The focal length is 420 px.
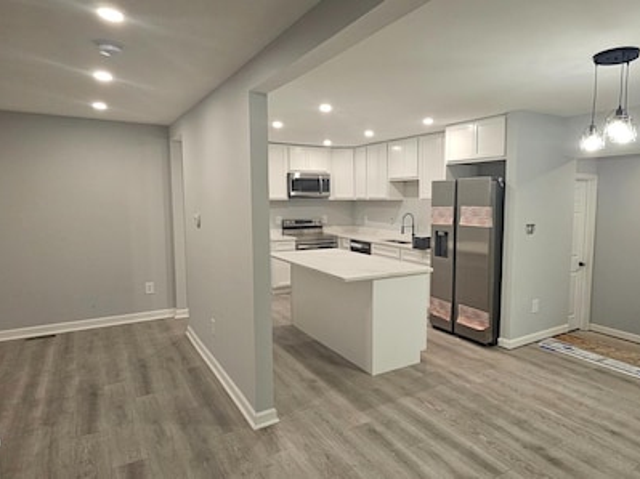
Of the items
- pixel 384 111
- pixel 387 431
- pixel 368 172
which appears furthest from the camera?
pixel 368 172

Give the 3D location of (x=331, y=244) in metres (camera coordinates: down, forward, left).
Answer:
(0.08, 7.09, -0.23)

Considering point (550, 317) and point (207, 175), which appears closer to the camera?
point (207, 175)

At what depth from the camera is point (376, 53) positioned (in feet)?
7.88

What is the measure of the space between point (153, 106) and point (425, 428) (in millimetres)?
3524

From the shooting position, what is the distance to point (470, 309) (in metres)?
4.17

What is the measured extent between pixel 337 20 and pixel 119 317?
4.57 meters

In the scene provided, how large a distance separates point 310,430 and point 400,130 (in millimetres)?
3595

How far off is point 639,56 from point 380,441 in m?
2.75

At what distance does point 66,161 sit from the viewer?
4.82 m

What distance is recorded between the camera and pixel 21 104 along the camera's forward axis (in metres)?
4.24

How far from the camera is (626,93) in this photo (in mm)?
2956

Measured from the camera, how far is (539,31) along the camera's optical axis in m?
1.93

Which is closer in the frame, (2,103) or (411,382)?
(411,382)

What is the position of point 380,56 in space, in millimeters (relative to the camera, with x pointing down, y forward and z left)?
(-1088, 2452, -374)

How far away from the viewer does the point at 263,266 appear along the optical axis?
270 cm

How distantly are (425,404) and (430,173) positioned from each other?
308 centimetres

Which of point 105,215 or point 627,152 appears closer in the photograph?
point 627,152

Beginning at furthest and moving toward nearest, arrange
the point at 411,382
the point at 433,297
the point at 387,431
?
the point at 433,297
the point at 411,382
the point at 387,431

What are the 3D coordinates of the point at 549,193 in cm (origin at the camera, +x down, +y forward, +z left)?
(-48, 398, -236)

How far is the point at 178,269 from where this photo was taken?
17.5 ft

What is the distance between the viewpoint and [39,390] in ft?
11.6

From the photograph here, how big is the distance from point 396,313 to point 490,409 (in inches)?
41.9
